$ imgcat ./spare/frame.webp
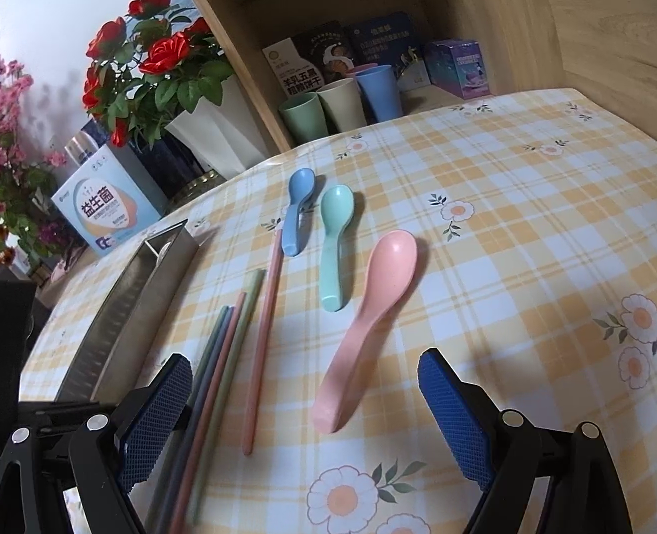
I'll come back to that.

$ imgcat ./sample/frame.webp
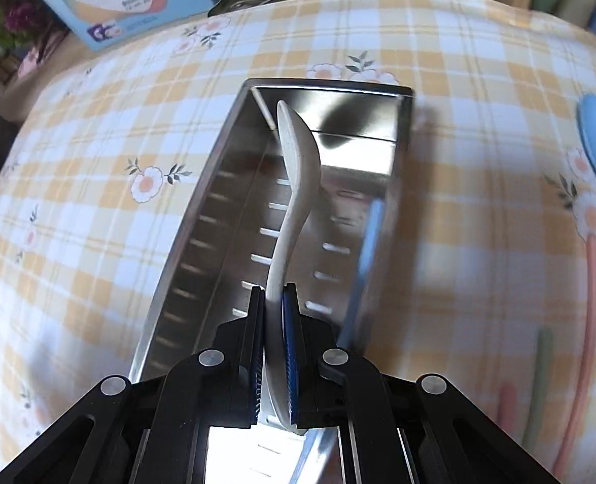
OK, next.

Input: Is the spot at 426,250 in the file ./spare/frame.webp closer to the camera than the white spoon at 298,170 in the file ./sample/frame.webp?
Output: No.
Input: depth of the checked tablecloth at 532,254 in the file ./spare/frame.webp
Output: 188 millimeters.
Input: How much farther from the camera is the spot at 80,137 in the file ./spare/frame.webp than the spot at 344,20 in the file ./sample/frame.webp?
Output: 349 millimeters.
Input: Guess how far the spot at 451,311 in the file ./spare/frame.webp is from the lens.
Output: 186 millimeters.
